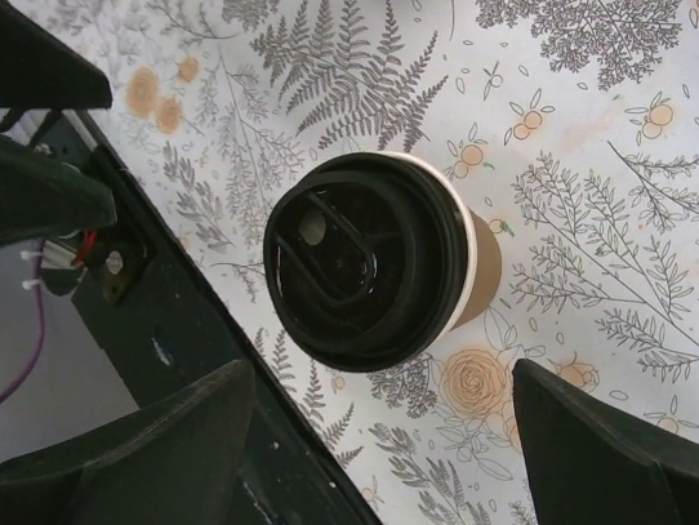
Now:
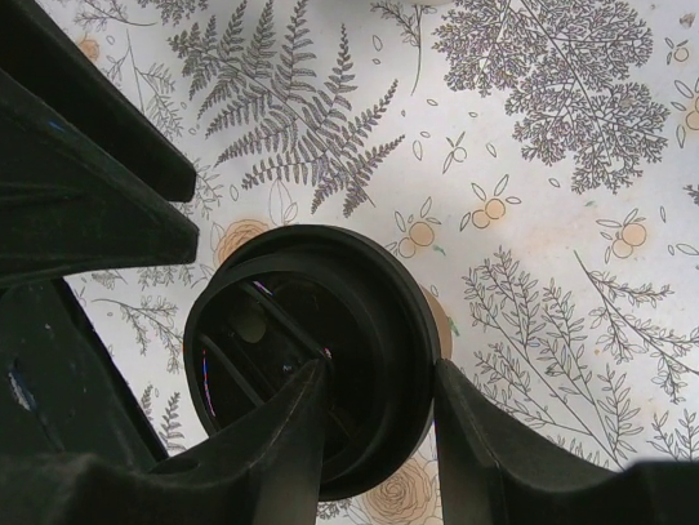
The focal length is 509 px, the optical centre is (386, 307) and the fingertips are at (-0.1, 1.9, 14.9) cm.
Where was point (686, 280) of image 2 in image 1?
out of view
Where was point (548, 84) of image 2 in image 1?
[567, 3]
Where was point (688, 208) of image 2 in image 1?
out of view
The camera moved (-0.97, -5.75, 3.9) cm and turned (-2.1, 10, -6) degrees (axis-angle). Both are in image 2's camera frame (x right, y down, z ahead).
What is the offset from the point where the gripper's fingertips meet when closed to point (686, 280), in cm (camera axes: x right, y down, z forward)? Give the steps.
Same point in image 1: out of view, so can't triangulate
Depth ≈ 21.2 cm
Right of the camera ≈ 12.7 cm
Down from the camera ≈ -1.1 cm
From the fingertips = (right, down, depth) - fingertips = (12.7, -1.1, 21.2) - (-0.1, 1.9, 14.9) = (12.8, -3.0, 6.3) cm
Would the fingertips close on that exact spot? no
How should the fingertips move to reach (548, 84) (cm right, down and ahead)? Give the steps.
Same point in image 1: (567, 3)
Lens distortion: small
Corrected for the turn = (567, 3) rotated by (2.1, -10, 6) degrees = (505, 9)
Shift in y = 9 - 84 = -75 px
Pixels from centre = 9 - 307 = -298 px
Depth = (focal length * move down - pixels from centre * move ahead) / shift = (509 * (-5.75) - (-298) * 3.9) / (-75) = (-2926.75 - (-1162.2)) / (-75) = -1764.55 / (-75) = 23.5 cm
Right of the camera ≈ 7.6 cm
Down from the camera ≈ -10.5 cm
From the fingertips = (right, down, depth) - fingertips = (7.6, -10.5, 23.5) - (-0.1, 1.9, 14.9) = (7.7, -12.4, 8.6) cm
Would the fingertips close on that exact spot? no
